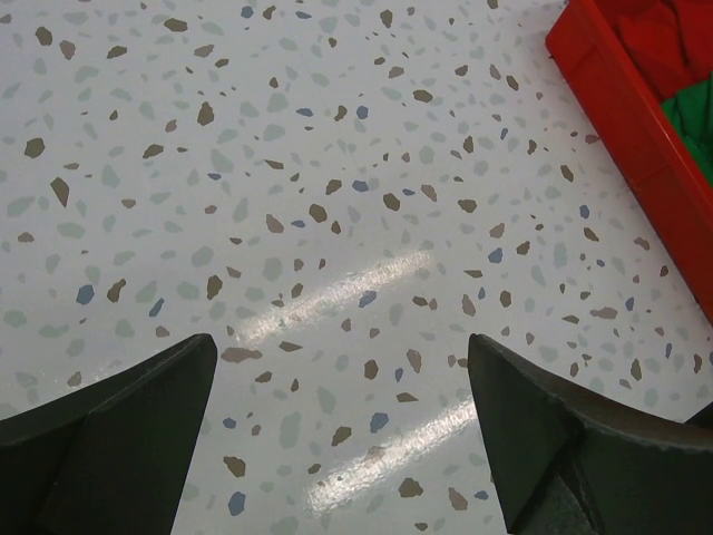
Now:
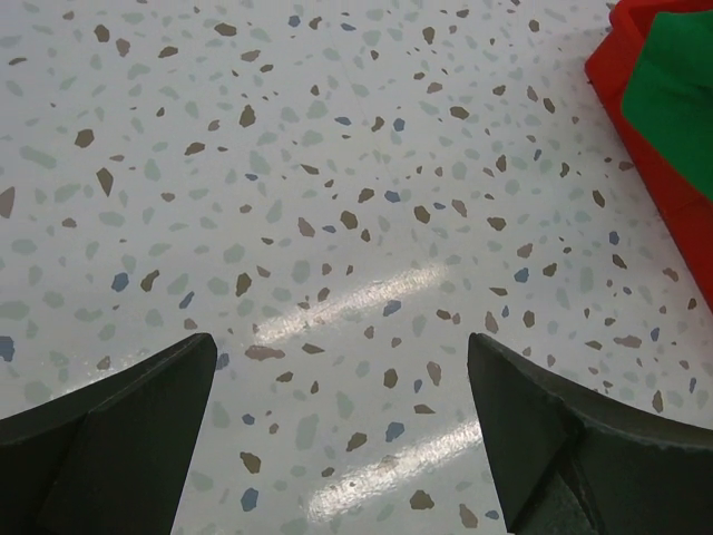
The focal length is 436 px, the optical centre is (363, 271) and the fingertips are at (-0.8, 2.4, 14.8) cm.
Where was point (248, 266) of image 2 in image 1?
[218, 268]
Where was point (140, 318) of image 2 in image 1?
[110, 330]
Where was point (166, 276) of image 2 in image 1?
[133, 285]
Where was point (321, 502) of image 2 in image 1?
[309, 499]
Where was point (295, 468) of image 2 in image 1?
[281, 468]
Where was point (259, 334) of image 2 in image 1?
[234, 336]
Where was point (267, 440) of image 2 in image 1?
[250, 442]
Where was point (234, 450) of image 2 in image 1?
[217, 456]
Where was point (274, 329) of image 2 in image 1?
[249, 329]
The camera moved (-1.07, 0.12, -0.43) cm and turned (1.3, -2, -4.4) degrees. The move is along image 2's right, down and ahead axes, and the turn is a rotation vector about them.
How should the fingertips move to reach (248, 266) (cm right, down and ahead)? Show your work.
Same point in image 1: (218, 268)
Lens distortion: small, but there's too little parallax to triangulate reliably
Estimated depth ~ 36.7 cm
Right of the camera = (x - centre x) * depth / focal length = (248 - 363) * 36.7 / 436 = -9.7 cm
Down from the camera = (y - centre y) * depth / focal length = (266 - 271) * 36.7 / 436 = -0.4 cm
Offset = (right, down, depth) - fingertips = (-9.7, -0.4, 36.7) - (-0.8, 2.4, 14.8) = (-8.9, -2.8, 21.9) cm
Between the fingers? no
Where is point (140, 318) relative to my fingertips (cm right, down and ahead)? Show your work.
Same point in image 1: (110, 330)
Lens distortion: small, but there's too little parallax to triangulate reliably
Estimated depth ~ 33.9 cm
Right of the camera ~ -17.5 cm
Down from the camera ~ 3.7 cm
Offset = (right, down, depth) - fingertips = (-17.5, 3.7, 33.9) - (-0.8, 2.4, 14.8) = (-16.7, 1.3, 19.1) cm
Between the fingers? no
